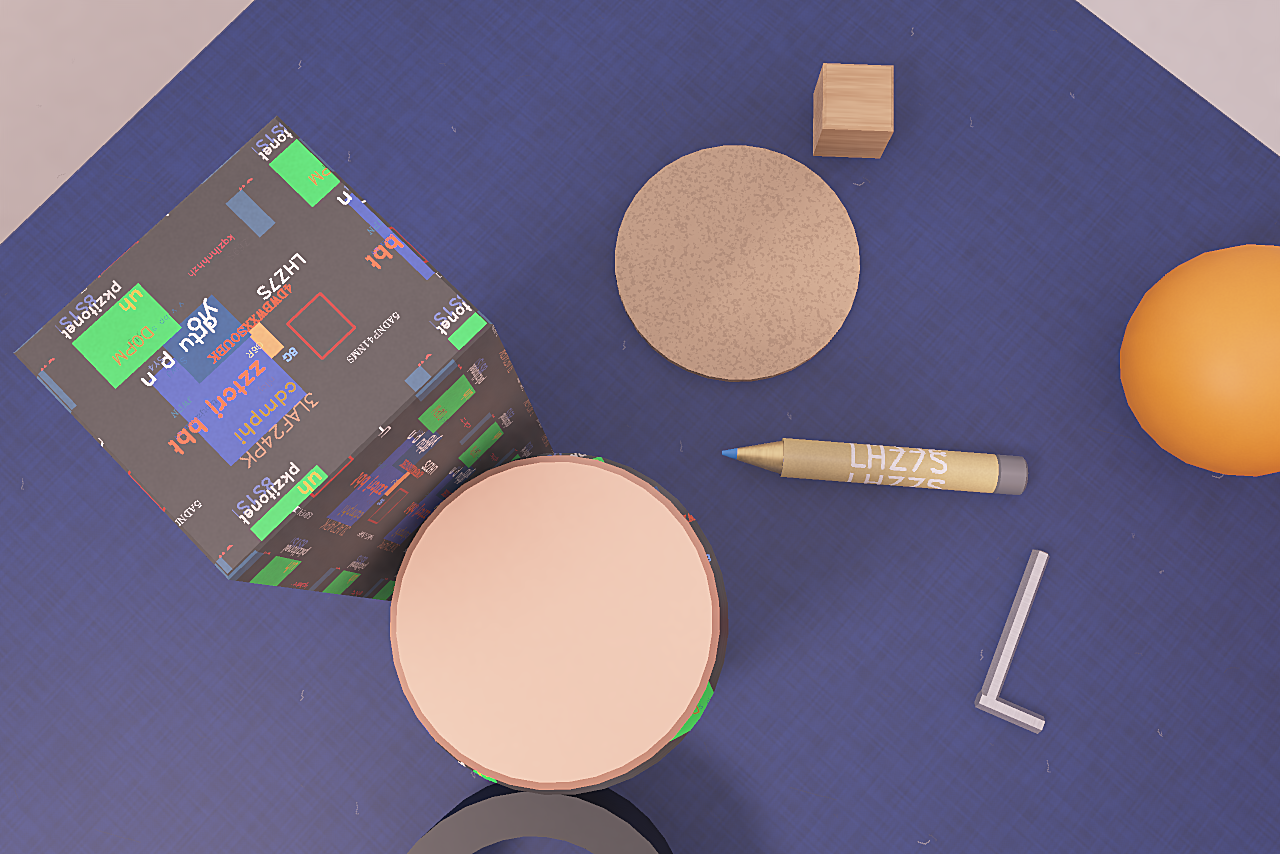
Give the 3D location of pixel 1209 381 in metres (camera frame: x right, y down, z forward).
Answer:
(0.184, -0.015, 0.363)

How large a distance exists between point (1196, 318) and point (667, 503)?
0.201 metres

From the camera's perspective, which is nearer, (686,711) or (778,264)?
(686,711)

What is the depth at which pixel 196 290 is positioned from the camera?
22.8cm

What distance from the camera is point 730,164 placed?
0.439m

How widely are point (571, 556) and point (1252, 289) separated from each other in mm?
241

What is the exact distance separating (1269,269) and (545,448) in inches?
9.56

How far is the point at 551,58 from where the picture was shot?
45.2cm

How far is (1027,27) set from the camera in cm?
45.4

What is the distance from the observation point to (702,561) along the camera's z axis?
28.2cm

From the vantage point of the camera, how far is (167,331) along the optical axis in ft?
0.742

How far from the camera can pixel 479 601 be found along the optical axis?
0.280 meters

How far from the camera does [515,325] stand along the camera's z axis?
43.2cm

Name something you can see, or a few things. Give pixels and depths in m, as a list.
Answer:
- cube (853, 110): 0.419 m
- coaster (737, 263): 0.432 m

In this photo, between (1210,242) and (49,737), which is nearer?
(49,737)

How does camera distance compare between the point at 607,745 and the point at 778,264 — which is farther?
the point at 778,264

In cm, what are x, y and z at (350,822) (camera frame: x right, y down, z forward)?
(-10.3, 14.0, 39.9)

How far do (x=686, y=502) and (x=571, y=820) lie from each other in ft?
0.402
